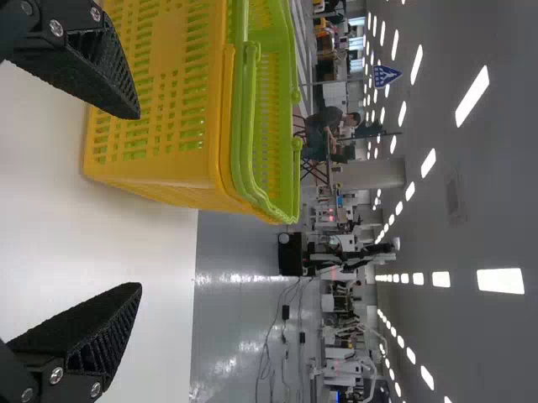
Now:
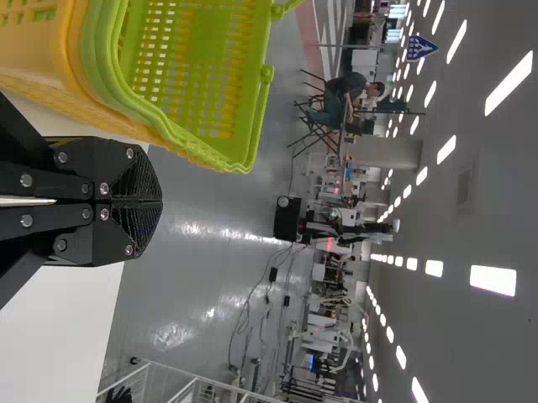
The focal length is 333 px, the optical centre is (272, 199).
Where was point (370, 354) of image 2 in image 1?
[395, 381]
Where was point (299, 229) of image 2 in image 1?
[304, 263]
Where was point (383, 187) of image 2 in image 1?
[375, 207]
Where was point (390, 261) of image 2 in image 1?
[396, 280]
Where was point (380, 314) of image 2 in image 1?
[396, 336]
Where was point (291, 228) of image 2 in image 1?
[294, 263]
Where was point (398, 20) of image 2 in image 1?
[358, 51]
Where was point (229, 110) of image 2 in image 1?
[272, 175]
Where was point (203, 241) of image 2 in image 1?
[216, 290]
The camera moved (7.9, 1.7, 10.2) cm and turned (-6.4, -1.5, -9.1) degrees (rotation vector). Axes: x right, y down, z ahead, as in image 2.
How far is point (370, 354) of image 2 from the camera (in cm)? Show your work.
Match in image 1: (395, 381)
Lens distortion: small
With the camera's turn undone = (395, 381) rotated by (6.4, 1.5, 9.1) degrees = (372, 353)
Disparity in x = 372 - 370 = 2 px, too small to triangulate
Depth by eye: about 867.4 cm
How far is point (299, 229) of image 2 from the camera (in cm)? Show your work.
Match in image 1: (304, 263)
Lens distortion: small
With the camera's turn undone = (304, 263) rotated by (6.4, 1.5, 9.1) degrees = (305, 230)
Disparity in x = 305 - 299 = 6 px, too small to triangulate
Depth by eye: about 458.2 cm
